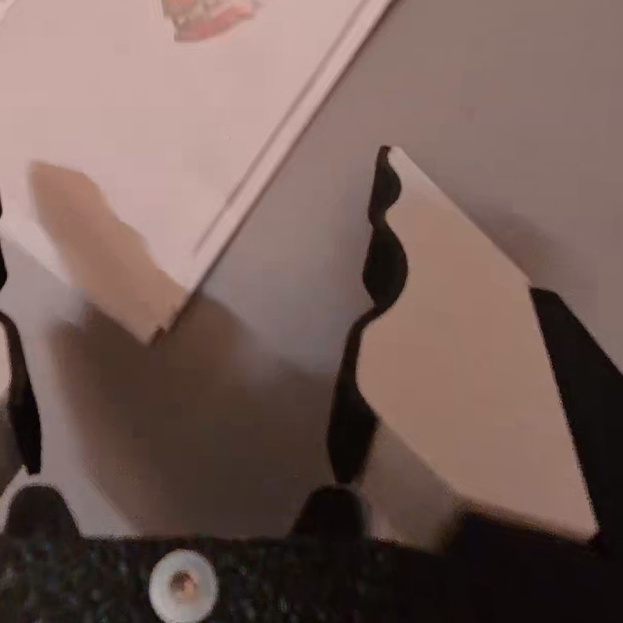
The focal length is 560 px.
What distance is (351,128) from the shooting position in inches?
6.35

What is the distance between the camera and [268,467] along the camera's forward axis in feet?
0.564

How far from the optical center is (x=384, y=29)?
0.520ft

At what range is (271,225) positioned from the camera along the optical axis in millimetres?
163

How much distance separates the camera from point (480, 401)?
0.081 meters

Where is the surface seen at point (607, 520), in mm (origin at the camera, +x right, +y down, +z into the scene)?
(29, 20, 73)

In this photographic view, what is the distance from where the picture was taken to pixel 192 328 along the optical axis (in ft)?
0.538

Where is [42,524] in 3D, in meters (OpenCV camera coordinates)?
(-0.028, 0.022, 0.058)

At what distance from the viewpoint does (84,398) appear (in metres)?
0.163

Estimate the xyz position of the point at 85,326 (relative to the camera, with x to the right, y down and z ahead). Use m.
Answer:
(-0.068, 0.005, 0.160)

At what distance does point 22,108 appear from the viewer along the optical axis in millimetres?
146

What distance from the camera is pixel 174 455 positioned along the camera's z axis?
168 mm
